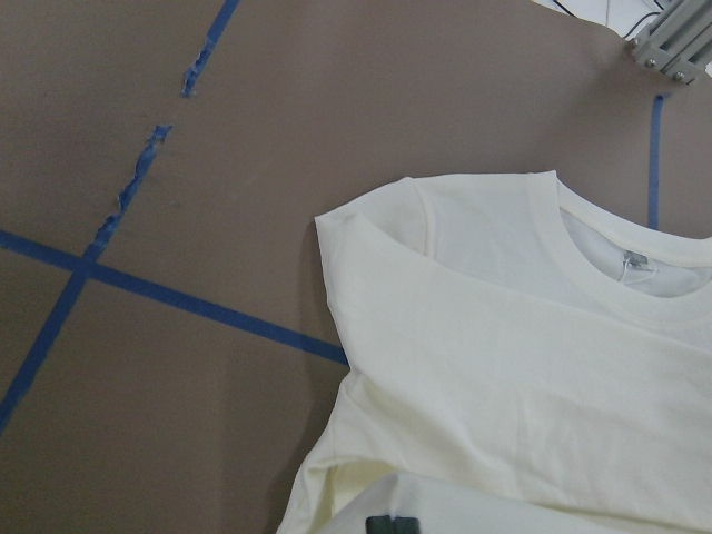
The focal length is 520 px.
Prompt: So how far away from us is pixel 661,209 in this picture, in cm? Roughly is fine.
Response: Pixel 661,209 has a depth from the camera of 45 centimetres.

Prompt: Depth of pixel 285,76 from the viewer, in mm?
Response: Seen from the camera, pixel 285,76 lies at a depth of 411 millimetres.

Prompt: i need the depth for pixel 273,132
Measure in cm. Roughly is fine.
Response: Pixel 273,132 lies at roughly 39 centimetres from the camera.

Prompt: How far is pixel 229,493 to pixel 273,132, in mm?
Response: Pixel 229,493 and pixel 273,132 sit about 249 millimetres from each other.

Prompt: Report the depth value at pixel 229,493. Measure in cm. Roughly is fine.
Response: In this image, the depth of pixel 229,493 is roughly 29 centimetres.

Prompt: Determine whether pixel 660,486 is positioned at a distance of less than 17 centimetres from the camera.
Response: nope

